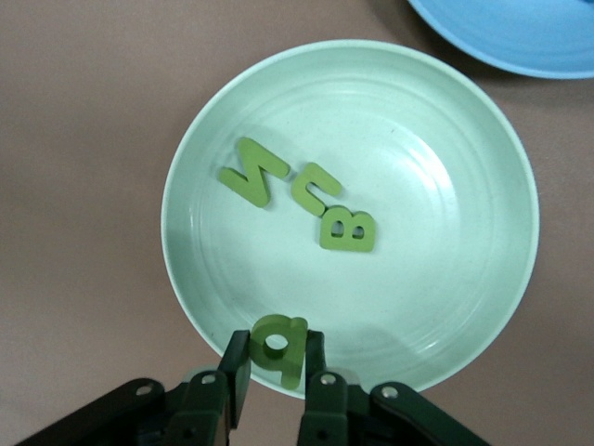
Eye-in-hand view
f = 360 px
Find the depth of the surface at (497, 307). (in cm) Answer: 19.6 cm
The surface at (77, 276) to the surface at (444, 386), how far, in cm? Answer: 25.4 cm
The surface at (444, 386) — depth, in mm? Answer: 233 mm
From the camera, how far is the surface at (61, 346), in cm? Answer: 25.3 cm
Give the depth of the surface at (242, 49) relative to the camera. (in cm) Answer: 20.1 cm
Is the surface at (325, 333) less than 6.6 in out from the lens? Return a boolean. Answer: false
